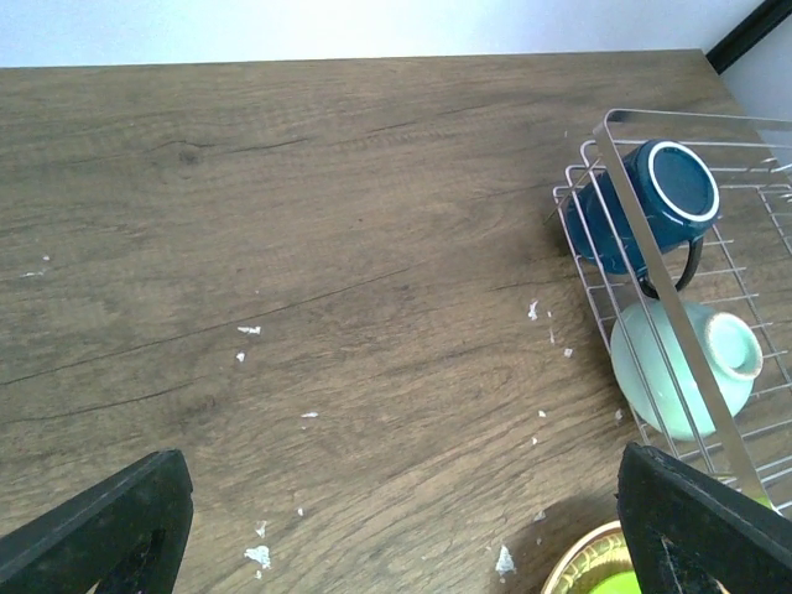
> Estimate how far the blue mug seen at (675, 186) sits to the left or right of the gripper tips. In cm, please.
right: 20.8 cm
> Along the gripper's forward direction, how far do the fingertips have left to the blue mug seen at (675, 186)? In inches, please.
around 11.8 in
